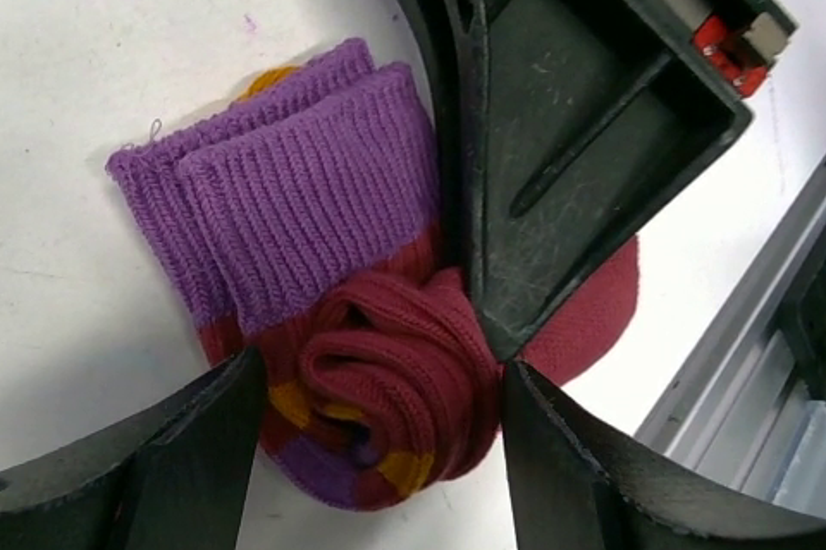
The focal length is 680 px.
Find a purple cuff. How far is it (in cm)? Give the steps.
Location: (315, 196)
Edge pixels: (289, 119), (357, 270)
Apparent size = sqrt((357 - 289)^2 + (270 - 119)^2) = 166 px
Real size: about 3.8 cm
Distance = focal length * real size / apparent size = 680 * 3.8 / 166 = 15.6 cm
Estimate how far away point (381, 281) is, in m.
0.158
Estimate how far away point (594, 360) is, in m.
0.181
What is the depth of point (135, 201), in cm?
14.9
